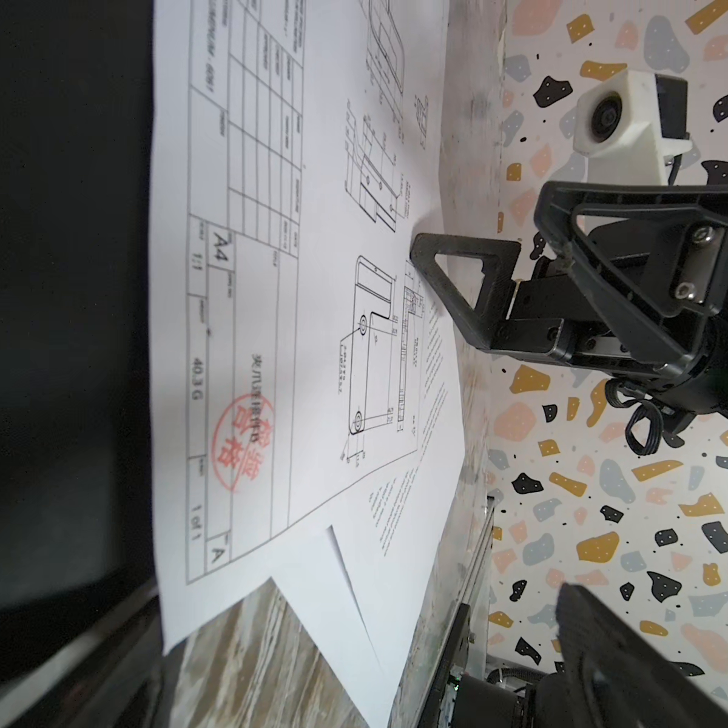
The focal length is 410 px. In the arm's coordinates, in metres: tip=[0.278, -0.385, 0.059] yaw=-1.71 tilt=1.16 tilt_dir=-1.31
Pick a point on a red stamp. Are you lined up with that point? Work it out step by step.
Red stamp: at (241, 441)
Where the gripper would land if it went straight down: (221, 574)
Gap right in the picture ≈ 0.007 m
Gap up in the picture ≈ 0.033 m
Picture right, in the arm's axes = (cos(yaw), sin(yaw)) = (cos(-1.71), sin(-1.71)) = (-0.139, -0.990)
Picture up, in the arm's axes = (-sin(yaw), cos(yaw)) = (0.990, -0.139)
Move = gap right * picture right + gap up * picture up = 0.007 * (-0.139, -0.990) + 0.033 * (0.990, -0.139) = (0.032, -0.012) m
New position = tip + move = (0.278, -0.385) + (0.032, -0.012) = (0.310, -0.397) m
Distance to move = sqrt(0.032^2 + (-0.012)^2) = 0.034 m
Lined up (within 0.02 m)? 0.034 >= 0.02, so no
